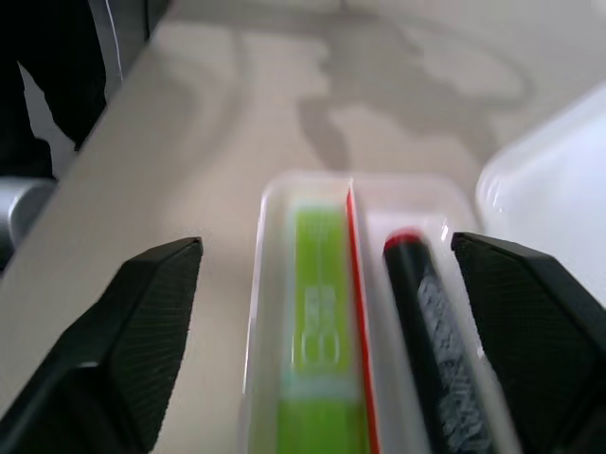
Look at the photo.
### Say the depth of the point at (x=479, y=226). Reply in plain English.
Seen from the camera, the point at (x=479, y=226) lies at a depth of 16.4 cm.

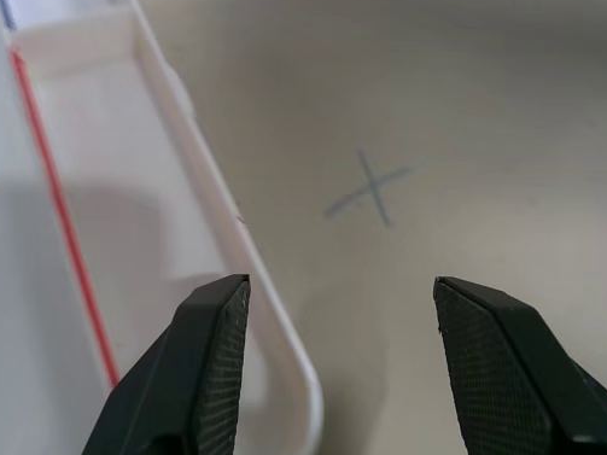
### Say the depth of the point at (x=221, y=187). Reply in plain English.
Seen from the camera, the point at (x=221, y=187) lies at a depth of 13.1 cm.

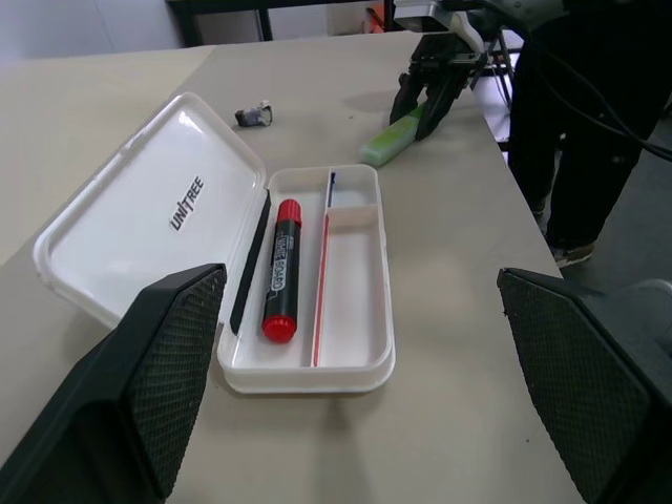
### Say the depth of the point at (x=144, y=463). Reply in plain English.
Seen from the camera, the point at (x=144, y=463) lies at a depth of 6.3 cm.

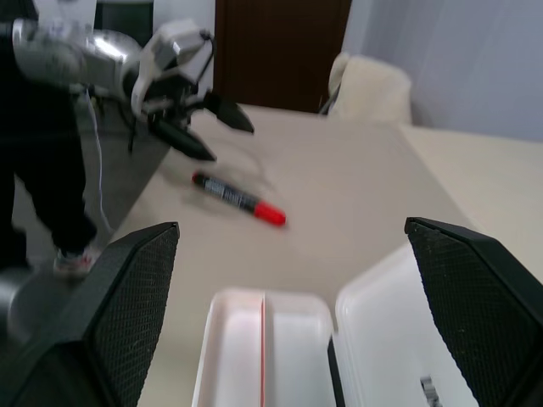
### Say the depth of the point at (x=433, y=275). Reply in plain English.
Seen from the camera, the point at (x=433, y=275) lies at a depth of 8.8 cm.

